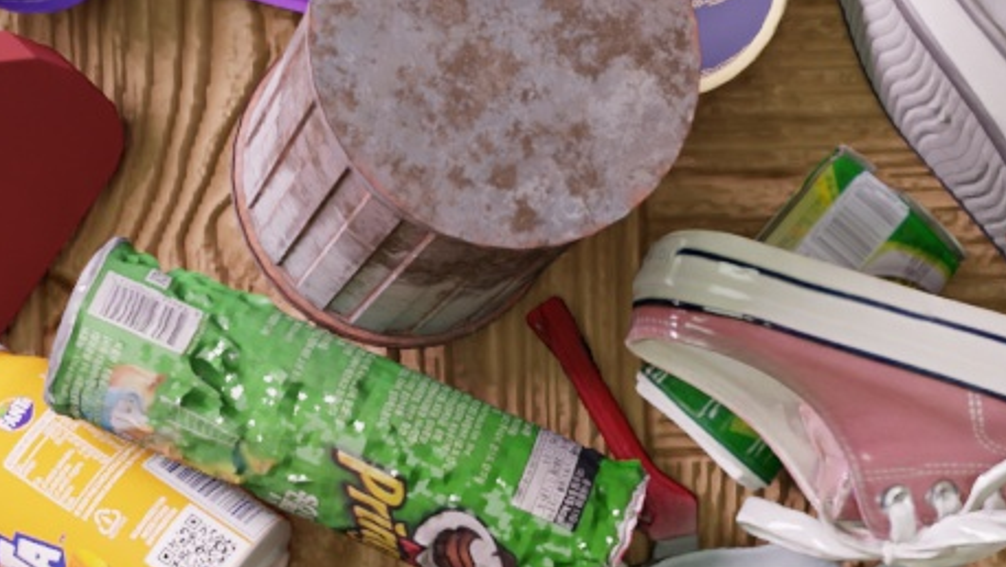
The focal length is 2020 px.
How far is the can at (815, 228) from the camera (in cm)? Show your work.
Edge pixels: (907, 196), (691, 439)
Actual span ≈ 12.4 cm
Span in pixels = √((907 − 691)² + (439 − 196)²) = 325 px
Distance = focal length × actual span / span in pixels = 2020 × 12.4 / 325 = 77.1 cm
